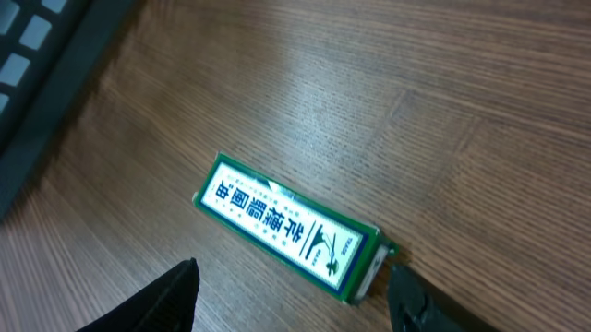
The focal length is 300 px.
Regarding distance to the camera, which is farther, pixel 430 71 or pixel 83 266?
pixel 83 266

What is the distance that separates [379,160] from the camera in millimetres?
150

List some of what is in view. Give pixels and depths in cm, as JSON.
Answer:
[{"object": "green pack", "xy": [287, 226], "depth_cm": 13.2}]

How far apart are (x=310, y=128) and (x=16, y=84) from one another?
266 mm

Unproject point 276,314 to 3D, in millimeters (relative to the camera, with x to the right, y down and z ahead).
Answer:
(-8, 77, 154)

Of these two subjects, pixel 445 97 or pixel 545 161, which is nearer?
pixel 545 161

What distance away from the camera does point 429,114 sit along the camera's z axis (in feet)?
0.47

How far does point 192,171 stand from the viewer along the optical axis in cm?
20.3

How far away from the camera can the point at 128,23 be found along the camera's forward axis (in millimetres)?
286

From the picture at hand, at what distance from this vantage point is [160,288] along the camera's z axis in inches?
2.84

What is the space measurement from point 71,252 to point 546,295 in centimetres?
30.5

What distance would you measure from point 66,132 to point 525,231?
14.17 inches

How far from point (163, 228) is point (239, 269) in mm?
68

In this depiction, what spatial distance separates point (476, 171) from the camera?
13.0 cm

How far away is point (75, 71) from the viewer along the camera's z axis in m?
0.29

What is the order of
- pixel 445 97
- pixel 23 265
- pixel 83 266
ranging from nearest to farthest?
pixel 445 97 → pixel 83 266 → pixel 23 265

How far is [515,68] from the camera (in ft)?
0.43

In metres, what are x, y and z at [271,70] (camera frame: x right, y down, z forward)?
(-0.014, -0.062, 0.194)
